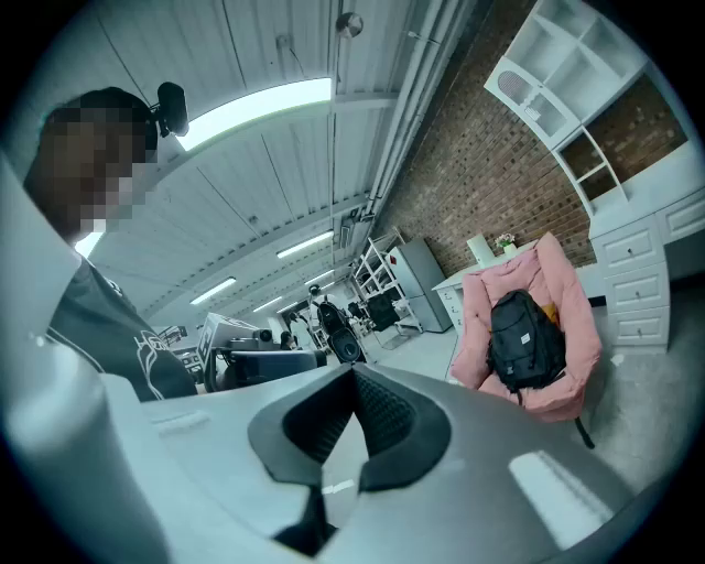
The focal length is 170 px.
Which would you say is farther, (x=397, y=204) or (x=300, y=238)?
(x=300, y=238)

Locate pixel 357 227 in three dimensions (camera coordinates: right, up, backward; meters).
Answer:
(0.124, 1.287, -3.880)

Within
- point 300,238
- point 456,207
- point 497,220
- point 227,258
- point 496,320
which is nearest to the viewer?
point 496,320

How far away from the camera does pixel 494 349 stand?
0.58m

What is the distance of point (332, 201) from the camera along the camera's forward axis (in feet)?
9.24

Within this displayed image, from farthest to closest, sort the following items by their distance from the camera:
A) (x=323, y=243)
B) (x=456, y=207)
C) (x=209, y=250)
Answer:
(x=323, y=243) → (x=209, y=250) → (x=456, y=207)

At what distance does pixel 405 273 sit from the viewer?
8.324 feet

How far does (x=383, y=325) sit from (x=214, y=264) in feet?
10.95

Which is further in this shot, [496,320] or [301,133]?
[301,133]

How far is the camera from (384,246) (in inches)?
130.19

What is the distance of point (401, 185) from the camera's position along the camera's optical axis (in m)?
2.47

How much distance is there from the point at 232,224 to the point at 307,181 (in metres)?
1.27

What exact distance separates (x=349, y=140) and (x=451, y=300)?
239.8 cm

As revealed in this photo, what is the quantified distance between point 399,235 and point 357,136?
193.1 cm

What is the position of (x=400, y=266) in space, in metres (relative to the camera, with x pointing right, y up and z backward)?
(0.769, 0.239, -2.586)

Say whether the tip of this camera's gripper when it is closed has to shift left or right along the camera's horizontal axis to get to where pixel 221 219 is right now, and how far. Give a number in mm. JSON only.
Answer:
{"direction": "left", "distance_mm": 1790}

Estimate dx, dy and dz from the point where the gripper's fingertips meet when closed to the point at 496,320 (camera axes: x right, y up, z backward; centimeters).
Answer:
(70.1, -13.6, -53.6)

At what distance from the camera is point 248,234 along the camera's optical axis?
8.149ft

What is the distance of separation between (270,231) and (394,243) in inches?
96.13

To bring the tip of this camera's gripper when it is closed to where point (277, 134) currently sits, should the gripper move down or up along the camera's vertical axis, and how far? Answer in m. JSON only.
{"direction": "up", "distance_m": 1.543}

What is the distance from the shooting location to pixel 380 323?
296.1 centimetres

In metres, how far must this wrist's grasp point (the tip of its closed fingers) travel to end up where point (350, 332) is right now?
2.14

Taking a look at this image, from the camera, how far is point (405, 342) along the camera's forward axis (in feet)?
9.35

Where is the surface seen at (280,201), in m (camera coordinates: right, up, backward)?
(-1.076, 1.197, -2.233)

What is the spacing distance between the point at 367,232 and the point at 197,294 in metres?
4.29

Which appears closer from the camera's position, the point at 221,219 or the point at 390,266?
the point at 221,219

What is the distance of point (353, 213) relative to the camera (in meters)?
3.63
